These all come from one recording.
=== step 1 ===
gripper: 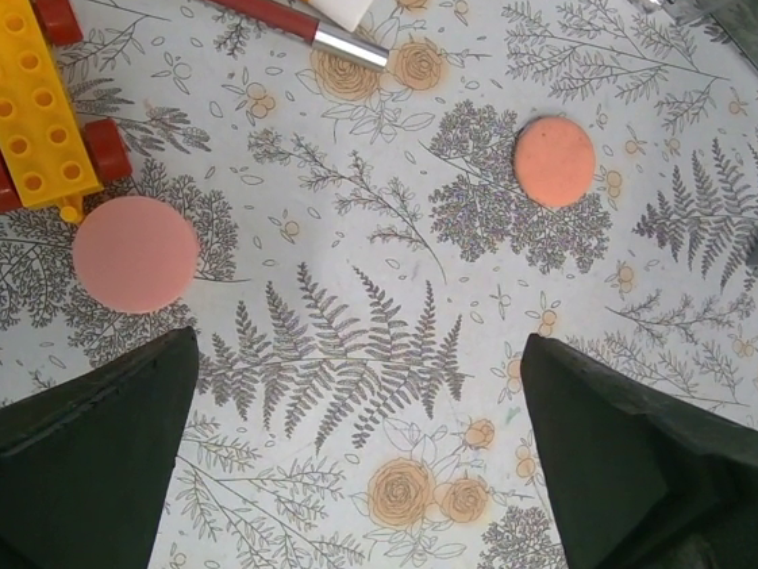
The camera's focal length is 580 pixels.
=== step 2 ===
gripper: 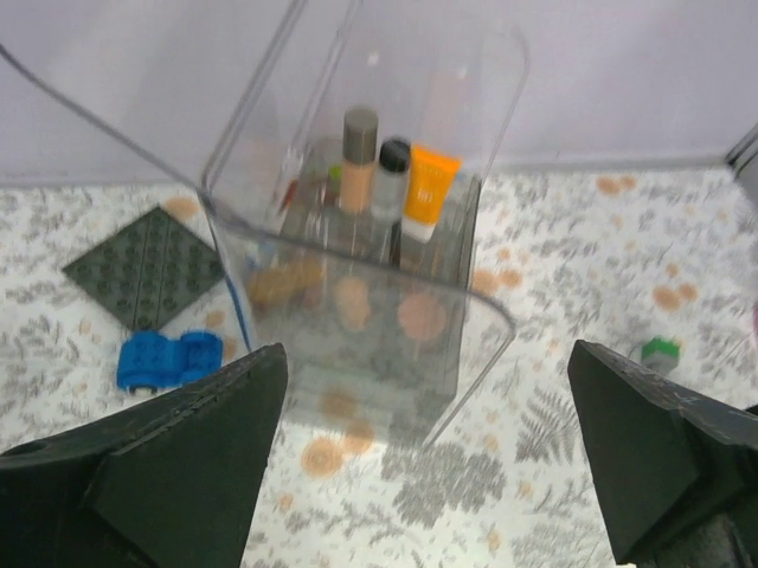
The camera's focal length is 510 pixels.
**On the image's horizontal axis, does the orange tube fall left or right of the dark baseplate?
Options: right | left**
right

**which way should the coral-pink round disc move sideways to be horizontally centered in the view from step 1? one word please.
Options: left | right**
right

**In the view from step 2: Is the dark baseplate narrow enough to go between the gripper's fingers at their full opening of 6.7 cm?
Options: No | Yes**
No

